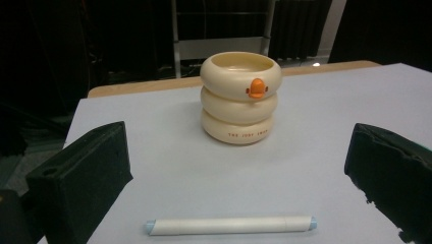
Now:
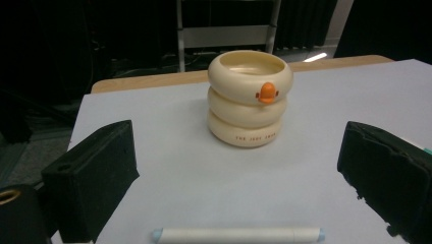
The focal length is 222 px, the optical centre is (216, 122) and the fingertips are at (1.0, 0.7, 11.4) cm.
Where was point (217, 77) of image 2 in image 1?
[209, 75]
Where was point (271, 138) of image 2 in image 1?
[263, 135]
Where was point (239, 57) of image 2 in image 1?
[231, 57]
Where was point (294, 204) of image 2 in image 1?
[287, 196]
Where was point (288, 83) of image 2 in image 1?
[278, 80]
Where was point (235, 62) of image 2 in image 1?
[227, 62]
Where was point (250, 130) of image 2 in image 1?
[242, 127]
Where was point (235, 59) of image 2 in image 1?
[227, 59]
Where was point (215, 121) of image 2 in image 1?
[208, 119]
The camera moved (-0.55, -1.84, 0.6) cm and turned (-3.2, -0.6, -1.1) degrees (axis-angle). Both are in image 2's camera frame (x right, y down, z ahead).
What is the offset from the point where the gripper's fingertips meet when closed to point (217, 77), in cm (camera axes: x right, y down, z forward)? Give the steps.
Match in image 1: (209, 75)
Lens distortion: small
With the camera's turn undone = (209, 75) rotated by (3.2, 0.6, 1.1) degrees = (212, 62)
Shift in y = 62 - 77 = -15 px
Pixels from centre = 62 - 122 = -60 px
Depth = (focal length · move down - pixels from centre · move ahead) / shift = (222 · (-1.84) - (-60) · 0.6) / (-15) = (-408.48 - (-36)) / (-15) = -372.48 / (-15) = 24.8 cm
Right of the camera = (x - centre x) · depth / focal length = (217 - 216) · 24.8 / 222 = 0.1 cm
Down from the camera = (y - centre y) · depth / focal length = (77 - 122) · 24.8 / 222 = -5.0 cm
Offset = (right, down, depth) - fingertips = (0.1, -5.0, 24.8) - (1.0, 0.7, 11.4) = (-0.9, -5.7, 13.4) cm
Would closing now pinch that exact spot? no
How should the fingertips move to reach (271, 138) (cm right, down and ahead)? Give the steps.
Match in image 1: (263, 135)
Lens distortion: small
With the camera's turn undone = (263, 135) rotated by (3.2, 0.6, 1.1) degrees = (265, 124)
Shift in y = 124 - 138 = -14 px
Pixels from centre = 124 - 122 = 2 px
Depth = (focal length · move down - pixels from centre · move ahead) / shift = (222 · (-1.84) - 2 · 0.6) / (-14) = (-408.48 - 1.2) / (-14) = -409.68 / (-14) = 29.3 cm
Right of the camera = (x - centre x) · depth / focal length = (271 - 216) · 29.3 / 222 = 7.3 cm
Down from the camera = (y - centre y) · depth / focal length = (138 - 122) · 29.3 / 222 = 2.1 cm
Offset = (right, down, depth) - fingertips = (7.3, 2.1, 29.3) - (1.0, 0.7, 11.4) = (6.3, 1.4, 17.9) cm
Would closing now pinch that exact spot? no
